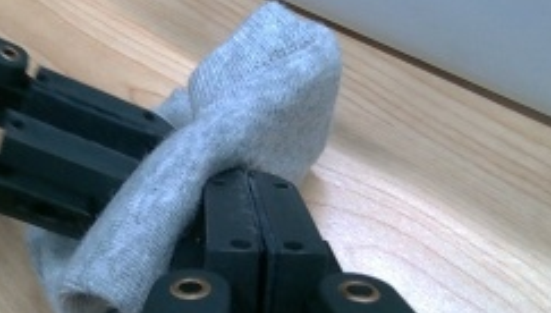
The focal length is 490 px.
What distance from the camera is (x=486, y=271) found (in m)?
0.132

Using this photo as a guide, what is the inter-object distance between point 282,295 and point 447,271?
0.073 m

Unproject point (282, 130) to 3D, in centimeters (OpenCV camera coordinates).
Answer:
(0.1, -0.5, 10.0)

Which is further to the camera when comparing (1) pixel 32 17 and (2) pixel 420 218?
(1) pixel 32 17

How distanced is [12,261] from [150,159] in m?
0.074

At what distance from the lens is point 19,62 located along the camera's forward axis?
9.8 cm

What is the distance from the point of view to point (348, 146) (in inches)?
6.27

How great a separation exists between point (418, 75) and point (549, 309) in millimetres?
84

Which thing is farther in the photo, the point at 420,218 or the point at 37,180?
the point at 420,218

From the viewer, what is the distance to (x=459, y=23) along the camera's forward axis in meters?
0.159

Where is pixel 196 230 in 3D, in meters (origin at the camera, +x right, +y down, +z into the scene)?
(-0.015, 0.014, 0.089)

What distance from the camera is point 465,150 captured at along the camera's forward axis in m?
0.157

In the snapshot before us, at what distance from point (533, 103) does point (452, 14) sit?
3.6cm

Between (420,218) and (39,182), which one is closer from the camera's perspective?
(39,182)

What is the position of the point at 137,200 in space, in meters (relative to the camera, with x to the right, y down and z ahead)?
(-0.024, 0.008, 0.085)

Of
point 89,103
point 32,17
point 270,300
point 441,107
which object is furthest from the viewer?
point 32,17

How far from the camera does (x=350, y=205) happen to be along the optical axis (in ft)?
0.476

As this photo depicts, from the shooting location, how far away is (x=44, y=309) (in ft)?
0.408

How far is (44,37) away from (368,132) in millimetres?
137

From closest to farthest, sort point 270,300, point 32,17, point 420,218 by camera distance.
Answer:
point 270,300
point 420,218
point 32,17

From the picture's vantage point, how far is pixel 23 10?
0.211 metres

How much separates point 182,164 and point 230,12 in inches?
5.07

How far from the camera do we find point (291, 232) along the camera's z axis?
7.9 cm
